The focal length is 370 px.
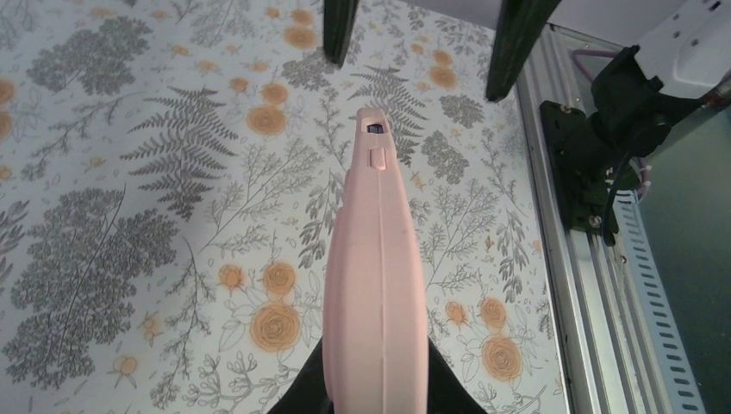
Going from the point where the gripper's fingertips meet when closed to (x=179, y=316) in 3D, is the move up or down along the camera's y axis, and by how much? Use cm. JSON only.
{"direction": "down", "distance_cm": 5.1}

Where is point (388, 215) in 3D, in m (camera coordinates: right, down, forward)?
(0.004, 0.002, 0.074)

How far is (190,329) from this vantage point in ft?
0.934

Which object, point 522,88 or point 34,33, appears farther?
point 522,88

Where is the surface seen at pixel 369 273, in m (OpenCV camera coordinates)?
(0.000, 0.012, 0.065)

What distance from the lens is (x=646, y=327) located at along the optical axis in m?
0.388

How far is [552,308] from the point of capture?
0.376 meters

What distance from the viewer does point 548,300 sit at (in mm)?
380

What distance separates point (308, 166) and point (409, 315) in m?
0.333

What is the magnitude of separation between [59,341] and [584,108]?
663 mm

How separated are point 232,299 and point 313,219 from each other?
101 millimetres

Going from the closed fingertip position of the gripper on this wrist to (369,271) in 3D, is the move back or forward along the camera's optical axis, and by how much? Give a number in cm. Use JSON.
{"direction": "back", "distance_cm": 3.0}

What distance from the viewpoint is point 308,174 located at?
378 millimetres

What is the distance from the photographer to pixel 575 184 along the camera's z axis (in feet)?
1.485

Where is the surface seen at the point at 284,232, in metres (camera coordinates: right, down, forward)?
(-0.076, 0.024, 0.342)

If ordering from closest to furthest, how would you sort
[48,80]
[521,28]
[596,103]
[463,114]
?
1. [521,28]
2. [48,80]
3. [596,103]
4. [463,114]

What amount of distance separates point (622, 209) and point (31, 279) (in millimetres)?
605

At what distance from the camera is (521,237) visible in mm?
409

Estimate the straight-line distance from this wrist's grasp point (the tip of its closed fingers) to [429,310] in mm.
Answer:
260

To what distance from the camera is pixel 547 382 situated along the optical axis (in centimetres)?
33.7

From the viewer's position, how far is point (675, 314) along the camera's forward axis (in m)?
0.406

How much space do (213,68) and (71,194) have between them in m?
0.193

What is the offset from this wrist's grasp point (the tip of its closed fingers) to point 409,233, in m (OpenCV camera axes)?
(0.006, -0.029, -0.024)

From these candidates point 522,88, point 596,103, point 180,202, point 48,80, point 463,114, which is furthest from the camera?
point 522,88

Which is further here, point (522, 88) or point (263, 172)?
point (522, 88)

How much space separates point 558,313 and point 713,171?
40.6cm
